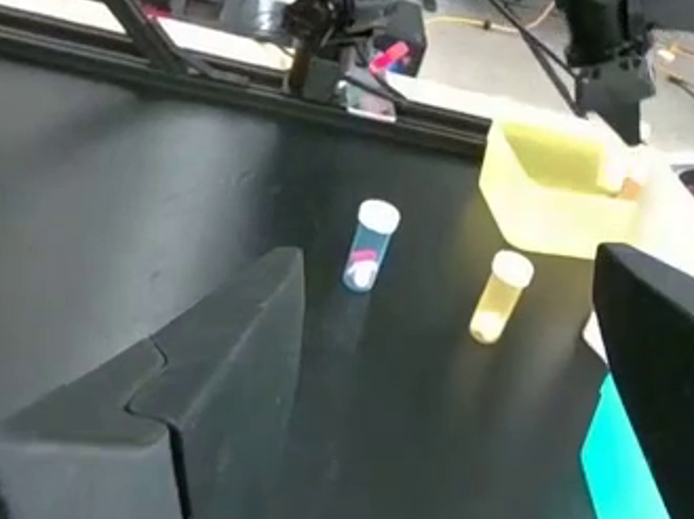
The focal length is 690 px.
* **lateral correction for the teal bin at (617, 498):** right
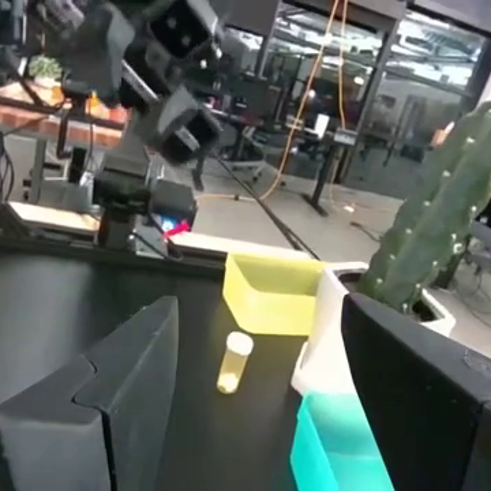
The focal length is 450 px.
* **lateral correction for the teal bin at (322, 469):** right
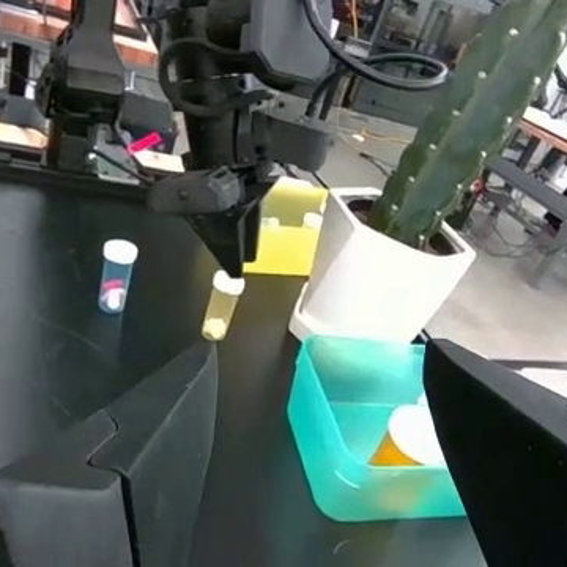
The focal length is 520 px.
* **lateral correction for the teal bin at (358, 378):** right
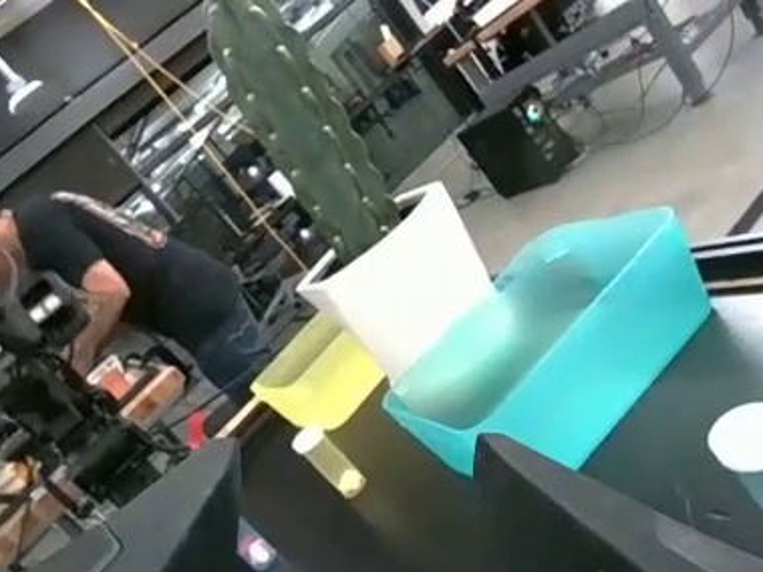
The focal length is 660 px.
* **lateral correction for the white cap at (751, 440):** right
